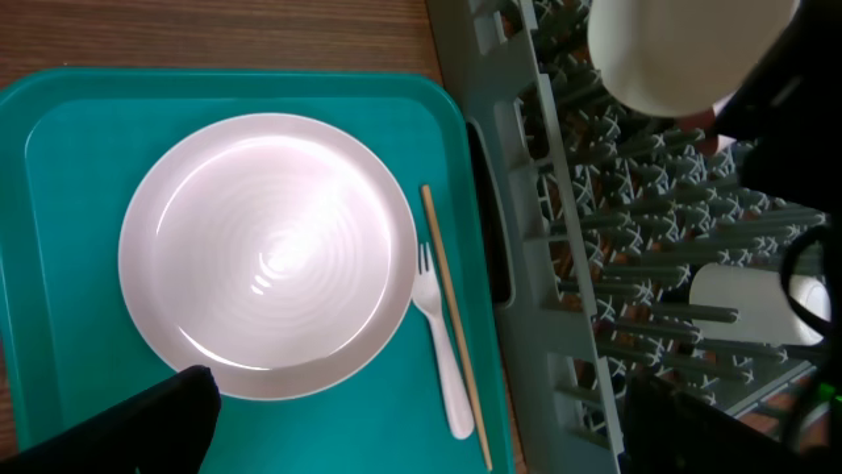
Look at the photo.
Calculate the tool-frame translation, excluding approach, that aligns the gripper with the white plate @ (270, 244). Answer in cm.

It's 10.3 cm left and 5.9 cm down.

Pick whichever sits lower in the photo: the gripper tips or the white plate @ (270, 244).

The gripper tips are lower in the photo.

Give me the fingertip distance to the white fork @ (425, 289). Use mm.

Looks like 235 mm.

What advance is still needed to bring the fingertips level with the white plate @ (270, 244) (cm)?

Something like 18.8 cm.

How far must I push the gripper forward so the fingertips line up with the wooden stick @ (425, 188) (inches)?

Approx. 9.9 in.

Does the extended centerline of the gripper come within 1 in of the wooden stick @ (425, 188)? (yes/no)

no

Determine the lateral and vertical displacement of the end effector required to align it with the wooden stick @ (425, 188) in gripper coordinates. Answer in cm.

Go 0.3 cm right and 4.2 cm down.

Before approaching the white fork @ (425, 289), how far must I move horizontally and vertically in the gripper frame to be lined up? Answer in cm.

Move 0.3 cm right and 10.8 cm down.

